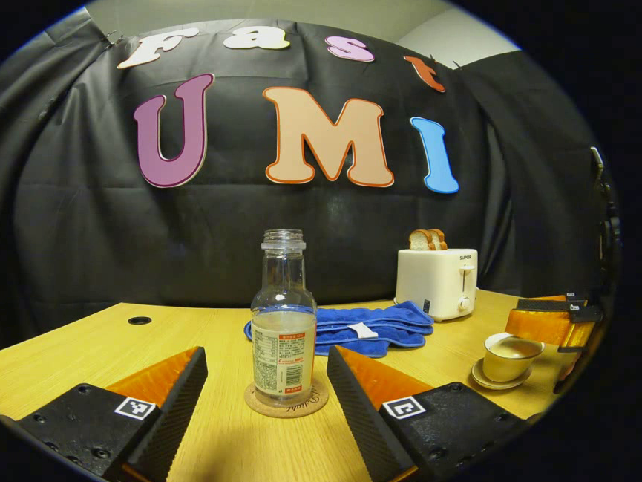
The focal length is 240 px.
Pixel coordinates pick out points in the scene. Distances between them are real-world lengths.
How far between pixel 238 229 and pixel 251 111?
0.355 meters

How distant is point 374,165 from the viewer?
1.995 ft

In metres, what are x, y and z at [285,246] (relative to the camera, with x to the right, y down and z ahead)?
(-0.028, 0.005, 0.185)

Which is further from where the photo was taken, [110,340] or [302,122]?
[302,122]

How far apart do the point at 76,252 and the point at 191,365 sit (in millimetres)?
669

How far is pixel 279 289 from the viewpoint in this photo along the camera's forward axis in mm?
181

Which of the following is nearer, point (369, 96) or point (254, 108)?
point (254, 108)

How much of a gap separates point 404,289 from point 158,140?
0.771 meters

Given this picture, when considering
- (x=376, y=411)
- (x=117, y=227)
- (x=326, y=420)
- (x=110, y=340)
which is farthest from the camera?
(x=117, y=227)

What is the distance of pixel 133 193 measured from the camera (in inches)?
18.05

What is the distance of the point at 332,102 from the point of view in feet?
1.873

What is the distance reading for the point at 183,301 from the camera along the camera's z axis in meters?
0.513

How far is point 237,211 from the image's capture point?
20.81 inches

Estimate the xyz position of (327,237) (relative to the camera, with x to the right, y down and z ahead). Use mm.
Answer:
(17, -10, 591)

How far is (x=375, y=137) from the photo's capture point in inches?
23.93

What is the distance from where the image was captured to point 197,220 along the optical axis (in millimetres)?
507

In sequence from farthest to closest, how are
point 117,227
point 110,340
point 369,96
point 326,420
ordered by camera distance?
point 369,96 → point 117,227 → point 110,340 → point 326,420

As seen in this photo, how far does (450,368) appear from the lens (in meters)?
0.244

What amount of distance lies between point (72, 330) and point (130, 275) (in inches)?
10.08

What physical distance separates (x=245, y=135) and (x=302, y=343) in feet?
1.792

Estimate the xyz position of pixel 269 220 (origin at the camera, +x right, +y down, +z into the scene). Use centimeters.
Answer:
(-12.2, -5.4, 54.9)

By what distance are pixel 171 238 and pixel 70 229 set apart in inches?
13.80

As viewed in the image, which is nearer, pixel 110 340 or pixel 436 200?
pixel 110 340
